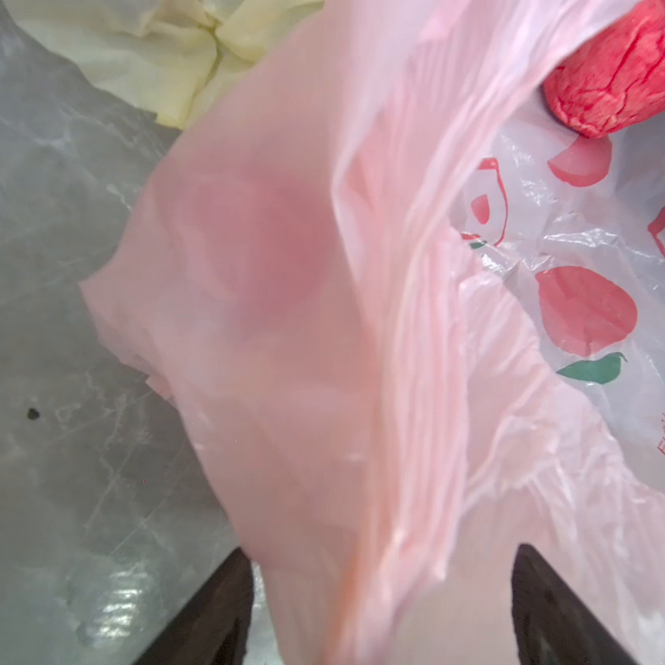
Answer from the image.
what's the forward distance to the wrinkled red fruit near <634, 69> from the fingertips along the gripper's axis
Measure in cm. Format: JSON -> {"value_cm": 16.0}
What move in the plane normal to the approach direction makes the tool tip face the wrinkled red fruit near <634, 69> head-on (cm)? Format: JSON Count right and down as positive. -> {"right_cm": 11.8, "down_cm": -11.4}
